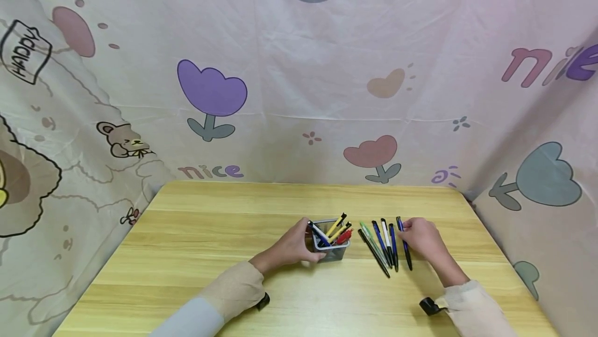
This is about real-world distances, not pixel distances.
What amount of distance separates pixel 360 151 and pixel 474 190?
41.8 cm

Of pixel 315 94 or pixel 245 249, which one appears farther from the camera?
pixel 245 249

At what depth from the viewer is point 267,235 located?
1.918 feet

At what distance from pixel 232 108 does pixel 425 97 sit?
0.448 meters

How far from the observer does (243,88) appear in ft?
1.531

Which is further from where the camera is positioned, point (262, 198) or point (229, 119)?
point (262, 198)

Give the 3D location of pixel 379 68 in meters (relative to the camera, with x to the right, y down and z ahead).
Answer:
(0.147, -0.218, 0.428)

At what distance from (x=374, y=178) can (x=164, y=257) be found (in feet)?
2.113

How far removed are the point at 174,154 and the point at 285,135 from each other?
0.342 metres

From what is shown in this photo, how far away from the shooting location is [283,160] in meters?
0.648

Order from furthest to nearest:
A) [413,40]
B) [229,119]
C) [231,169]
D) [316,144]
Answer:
[231,169]
[316,144]
[229,119]
[413,40]

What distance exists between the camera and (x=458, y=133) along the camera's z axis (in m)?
0.581

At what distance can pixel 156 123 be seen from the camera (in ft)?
1.760

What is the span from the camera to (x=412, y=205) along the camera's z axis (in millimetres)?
685

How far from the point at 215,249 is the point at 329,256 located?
0.292 meters

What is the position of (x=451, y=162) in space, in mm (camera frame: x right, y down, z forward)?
(446, -18, 656)

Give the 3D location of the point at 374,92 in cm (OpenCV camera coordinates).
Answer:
(15.1, -18.2, 46.8)

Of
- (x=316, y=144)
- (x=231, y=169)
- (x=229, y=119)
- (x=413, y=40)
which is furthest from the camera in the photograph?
(x=231, y=169)

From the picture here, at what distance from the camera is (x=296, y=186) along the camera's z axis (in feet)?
2.418

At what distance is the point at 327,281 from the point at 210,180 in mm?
503

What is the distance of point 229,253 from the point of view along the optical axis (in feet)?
1.800

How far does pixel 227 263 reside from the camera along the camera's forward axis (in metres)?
0.528

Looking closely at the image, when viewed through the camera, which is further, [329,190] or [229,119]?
[329,190]
